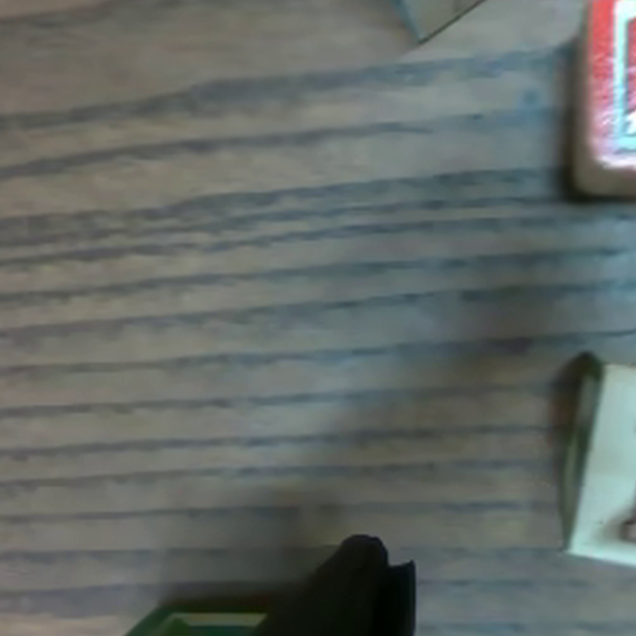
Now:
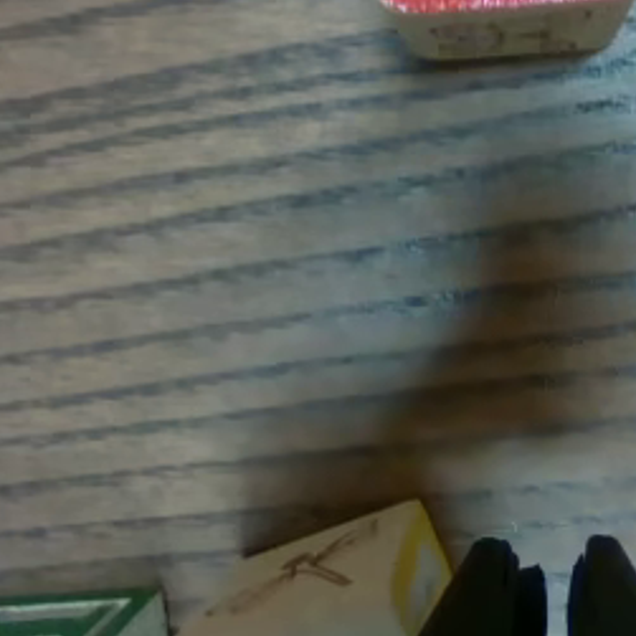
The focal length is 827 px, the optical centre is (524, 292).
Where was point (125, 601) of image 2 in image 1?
hidden
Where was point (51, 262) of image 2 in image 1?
[263, 325]
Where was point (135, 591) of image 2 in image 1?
hidden
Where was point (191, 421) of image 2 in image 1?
[360, 468]
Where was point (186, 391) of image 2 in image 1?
[360, 442]
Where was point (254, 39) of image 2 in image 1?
[451, 164]
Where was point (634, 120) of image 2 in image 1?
out of view
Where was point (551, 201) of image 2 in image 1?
out of view
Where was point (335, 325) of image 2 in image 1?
[490, 398]
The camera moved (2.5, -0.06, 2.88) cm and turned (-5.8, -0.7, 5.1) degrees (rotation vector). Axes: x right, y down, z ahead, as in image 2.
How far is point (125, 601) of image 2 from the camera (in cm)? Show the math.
In image 1: hidden, so can't triangulate
Estimated depth ≈ 12.3 cm
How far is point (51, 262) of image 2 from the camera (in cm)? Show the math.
In image 1: (263, 325)
Lens distortion: small
Corrected for the turn = (263, 325) rotated by (5.8, 0.7, -5.1) degrees = (274, 264)
Disparity in x = 274 - 51 = 223 px
Pixels from centre = 274 - 524 = -250 px
Depth = (focal length · move right - pixels from centre · move ahead) / disparity = (827 · 2.5 - (-250) · 2.88) / 223 = (2067.5 - (-720)) / 223 = 2787.5 / 223 = 12.5 cm
